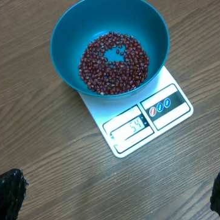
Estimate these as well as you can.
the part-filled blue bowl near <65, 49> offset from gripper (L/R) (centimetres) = left 9
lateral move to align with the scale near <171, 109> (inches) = right 3
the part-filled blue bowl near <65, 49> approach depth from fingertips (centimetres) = 25
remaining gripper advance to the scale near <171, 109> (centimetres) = 23
